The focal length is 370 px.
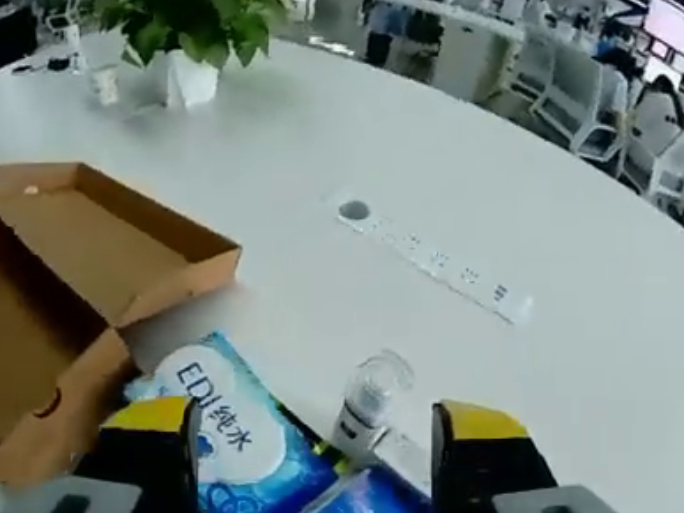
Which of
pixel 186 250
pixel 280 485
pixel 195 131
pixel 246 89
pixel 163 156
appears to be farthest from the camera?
pixel 246 89

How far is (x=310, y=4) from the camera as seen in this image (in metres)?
5.013

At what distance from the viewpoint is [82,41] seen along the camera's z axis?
1072mm

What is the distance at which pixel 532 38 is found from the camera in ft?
6.963

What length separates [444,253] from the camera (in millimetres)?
452

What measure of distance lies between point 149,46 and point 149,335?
44.6cm

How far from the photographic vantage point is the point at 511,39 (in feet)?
8.064

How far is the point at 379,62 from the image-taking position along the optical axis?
365.8cm

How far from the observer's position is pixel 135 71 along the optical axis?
0.793 meters

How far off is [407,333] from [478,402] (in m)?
0.099

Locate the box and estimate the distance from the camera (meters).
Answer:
(15, 322), 0.278 meters

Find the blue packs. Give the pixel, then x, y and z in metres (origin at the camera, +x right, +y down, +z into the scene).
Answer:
(235, 443), at (-0.063, 0.117, 0.204)

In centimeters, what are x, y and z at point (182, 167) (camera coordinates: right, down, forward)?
(-23.5, -13.1, 50.7)

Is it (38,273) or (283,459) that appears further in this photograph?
(38,273)

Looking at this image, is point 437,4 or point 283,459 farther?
point 437,4

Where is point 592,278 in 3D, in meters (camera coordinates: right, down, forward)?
(0.368, 0.039, 0.458)

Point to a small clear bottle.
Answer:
[368,397]

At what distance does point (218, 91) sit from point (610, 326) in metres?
0.837

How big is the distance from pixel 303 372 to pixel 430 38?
425.9cm

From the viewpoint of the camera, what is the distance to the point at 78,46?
3.300 feet

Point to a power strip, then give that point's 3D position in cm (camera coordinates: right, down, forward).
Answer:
[439,255], at (11.9, 0.0, 44.9)
